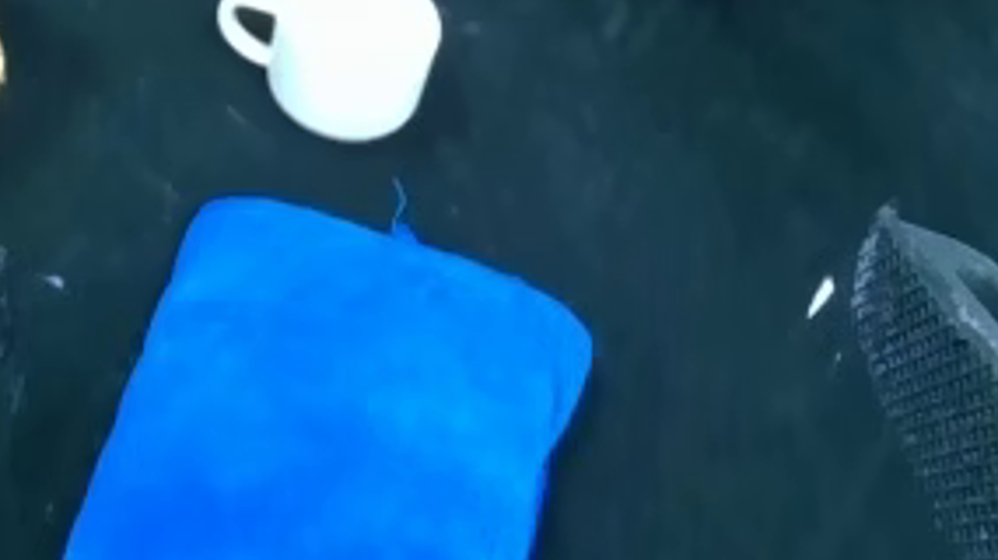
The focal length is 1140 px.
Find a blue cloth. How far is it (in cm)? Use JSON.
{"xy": [309, 512], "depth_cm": 28.8}
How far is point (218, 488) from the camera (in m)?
0.29
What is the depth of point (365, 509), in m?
0.29
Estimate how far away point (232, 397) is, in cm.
30.7
